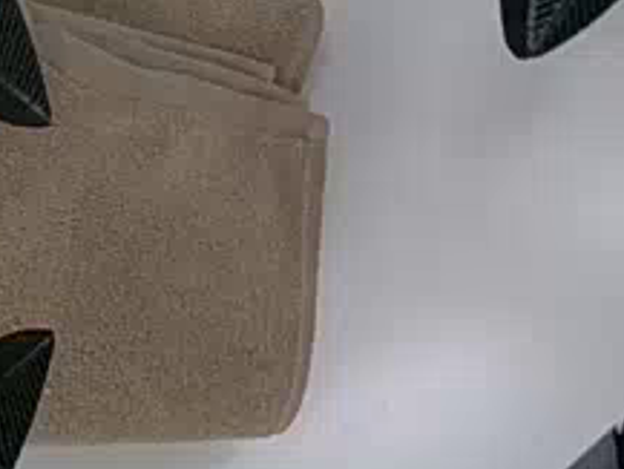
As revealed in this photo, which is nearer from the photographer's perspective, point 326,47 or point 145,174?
point 145,174

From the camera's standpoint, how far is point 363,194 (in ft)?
1.191

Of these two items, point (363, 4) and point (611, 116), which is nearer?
point (363, 4)

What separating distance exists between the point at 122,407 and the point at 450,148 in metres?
0.250

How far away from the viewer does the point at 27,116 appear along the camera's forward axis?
172 millimetres

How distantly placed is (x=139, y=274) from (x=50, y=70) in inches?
3.50

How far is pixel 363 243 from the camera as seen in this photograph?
365 mm

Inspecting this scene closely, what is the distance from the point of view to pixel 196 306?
26.8 centimetres

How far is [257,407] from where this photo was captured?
279 millimetres

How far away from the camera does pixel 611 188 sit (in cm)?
47.7

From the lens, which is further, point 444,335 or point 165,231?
point 444,335

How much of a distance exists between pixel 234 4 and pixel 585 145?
0.292m

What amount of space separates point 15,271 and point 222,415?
106mm

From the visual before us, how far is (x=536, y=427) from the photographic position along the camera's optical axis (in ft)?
1.475

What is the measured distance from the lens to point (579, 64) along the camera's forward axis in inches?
17.72

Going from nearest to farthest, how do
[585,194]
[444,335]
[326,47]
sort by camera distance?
[326,47], [444,335], [585,194]

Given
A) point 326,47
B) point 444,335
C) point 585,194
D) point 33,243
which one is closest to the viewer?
point 33,243

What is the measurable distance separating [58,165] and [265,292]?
104 millimetres

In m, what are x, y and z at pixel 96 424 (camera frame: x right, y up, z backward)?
(-0.087, -0.076, -0.248)

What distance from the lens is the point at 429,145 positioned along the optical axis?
0.385m

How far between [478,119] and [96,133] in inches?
9.92

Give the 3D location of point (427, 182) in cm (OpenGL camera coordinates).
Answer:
(7.0, 3.2, -38.6)

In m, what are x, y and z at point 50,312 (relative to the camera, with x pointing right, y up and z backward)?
(-0.103, -0.030, -0.240)
